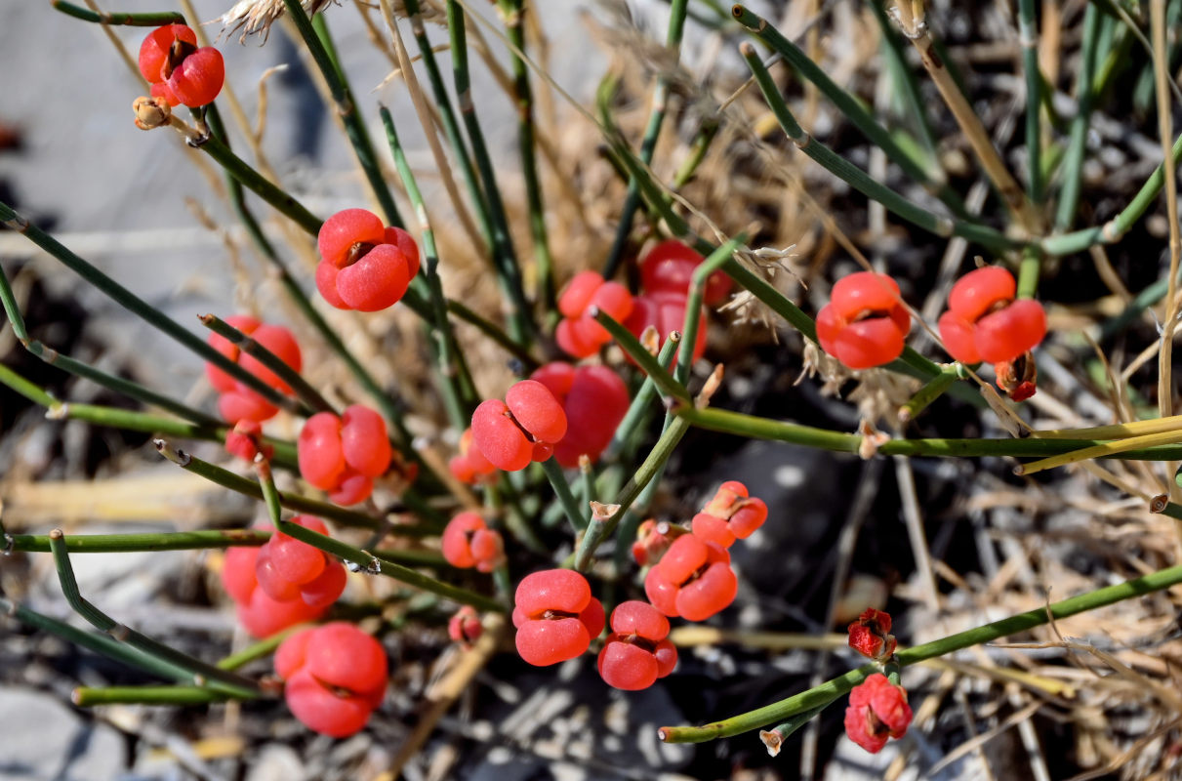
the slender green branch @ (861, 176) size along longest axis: 0.026 m
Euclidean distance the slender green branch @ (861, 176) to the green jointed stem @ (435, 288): 0.034 m
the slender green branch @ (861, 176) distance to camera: 0.107 m
